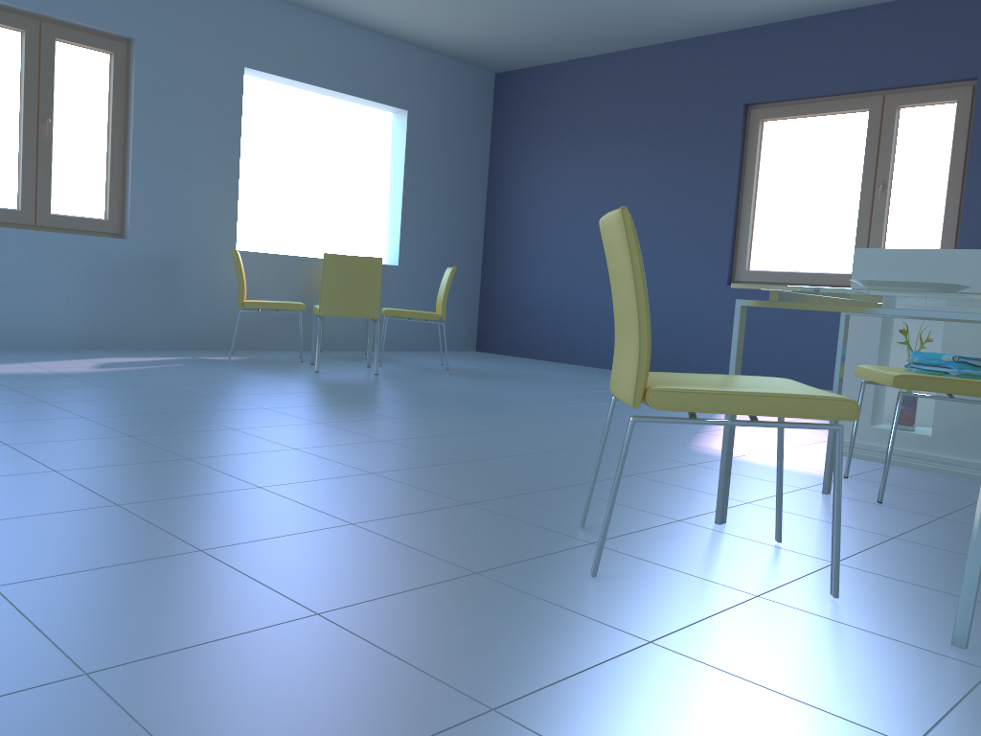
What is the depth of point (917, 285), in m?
1.857
